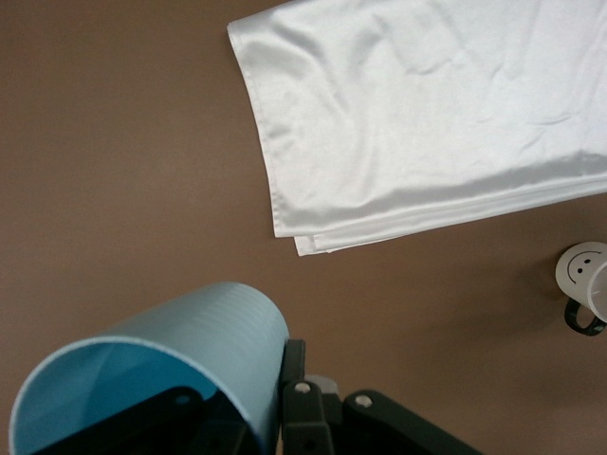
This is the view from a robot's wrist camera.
the grip at (308, 417) or the point at (253, 257) farther away: the point at (253, 257)
the grip at (308, 417) to the point at (515, 14) straight line: 58 cm
the point at (134, 268) range from camera: 61 cm
the point at (53, 96) observed depth: 57 cm
